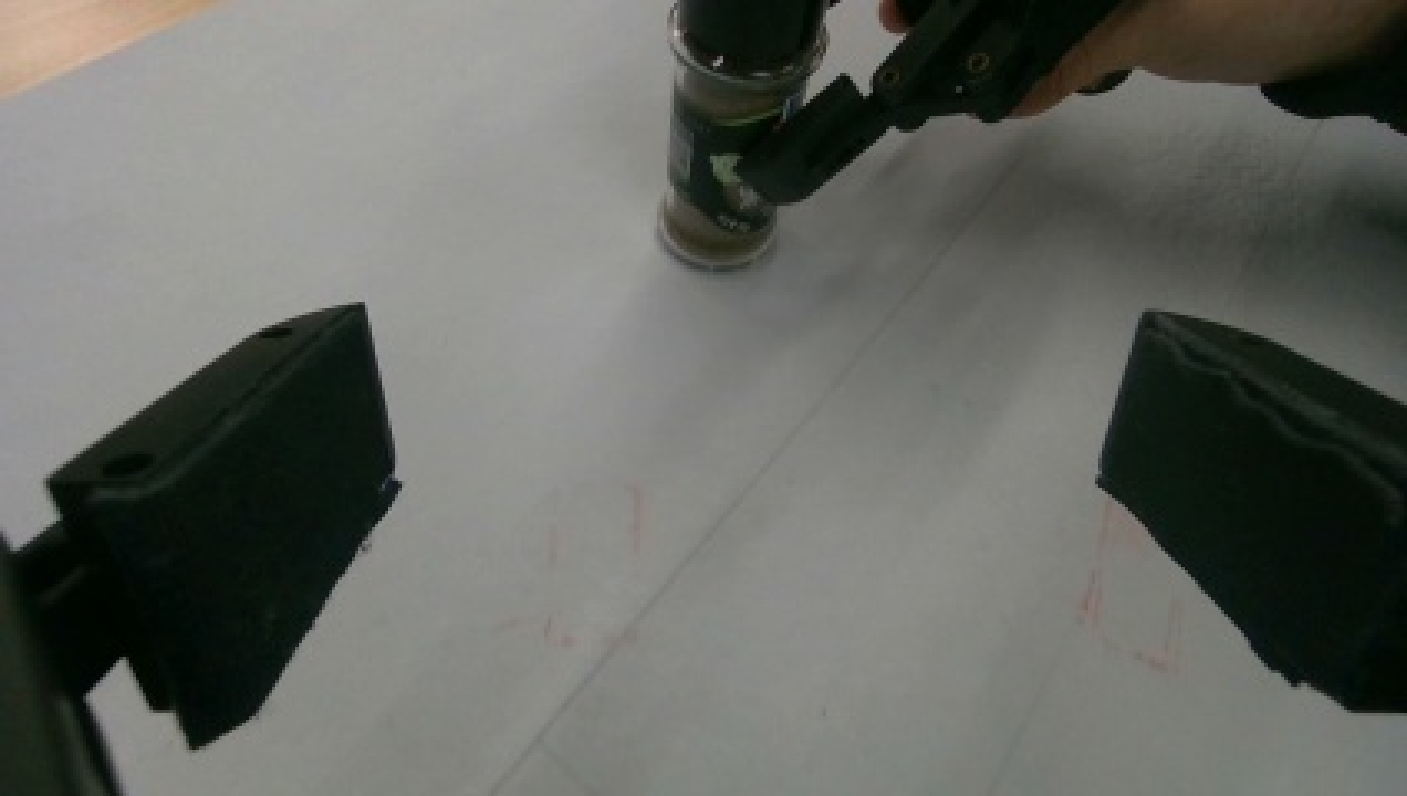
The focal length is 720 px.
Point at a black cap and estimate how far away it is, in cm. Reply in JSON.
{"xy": [748, 41], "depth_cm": 17.2}
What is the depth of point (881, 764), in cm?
17.3
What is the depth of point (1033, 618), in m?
0.194
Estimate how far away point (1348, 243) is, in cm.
27.7
